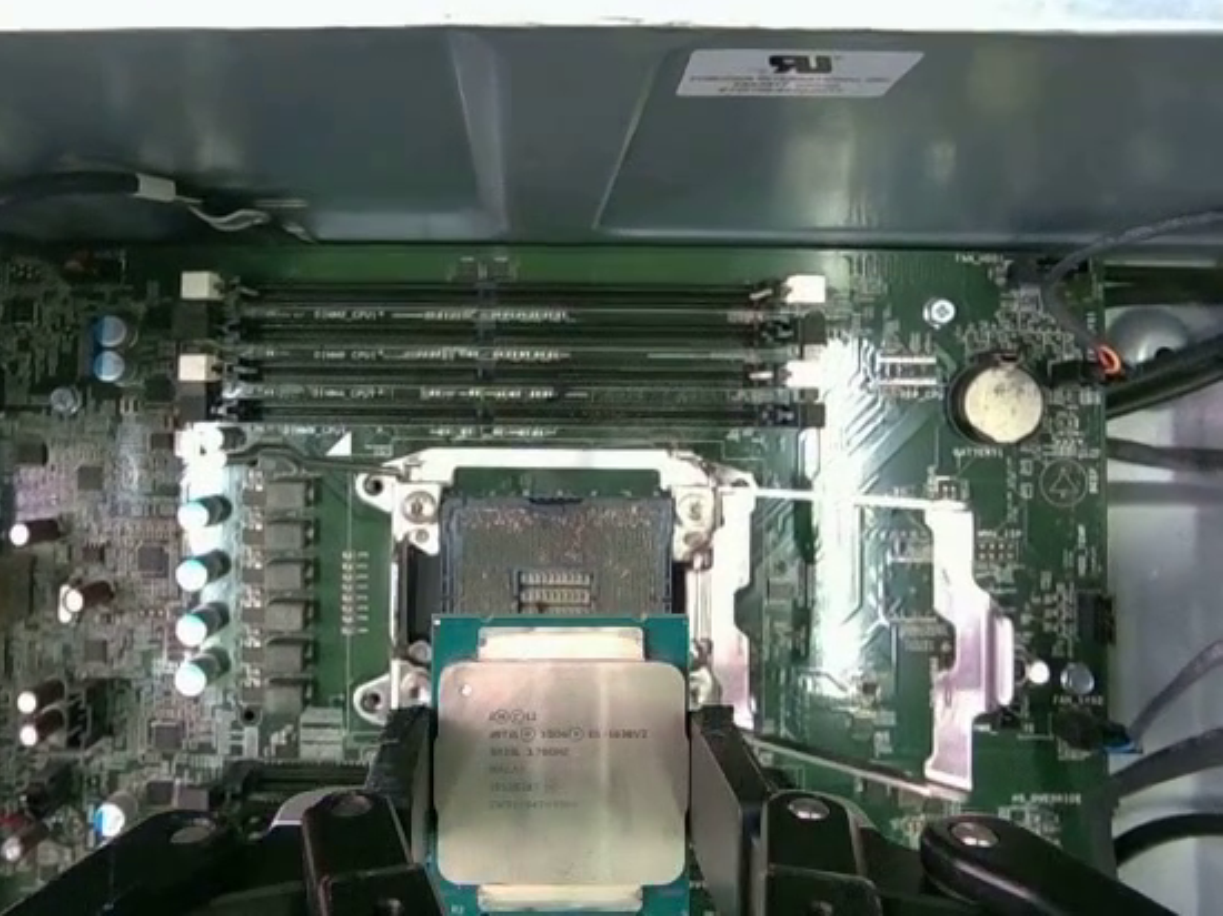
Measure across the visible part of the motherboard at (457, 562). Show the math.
Actual span ≈ 28.2 cm
Opposite edges: (31, 578), (1104, 540)
Span in the image = sqrt((1104 - 31)^2 + (578 - 540)^2) = 1074 px
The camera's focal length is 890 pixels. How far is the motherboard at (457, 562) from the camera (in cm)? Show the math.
Depth = focal length * actual span / span in the image = 890 * 28.2 / 1074 = 23.4 cm
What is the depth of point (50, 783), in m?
0.220
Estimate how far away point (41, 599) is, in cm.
23.1
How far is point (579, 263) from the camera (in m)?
0.229
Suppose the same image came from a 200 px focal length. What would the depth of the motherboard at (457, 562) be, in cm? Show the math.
Depth = focal length * actual span / span in the image = 200 * 28.2 / 1074 = 5.3 cm
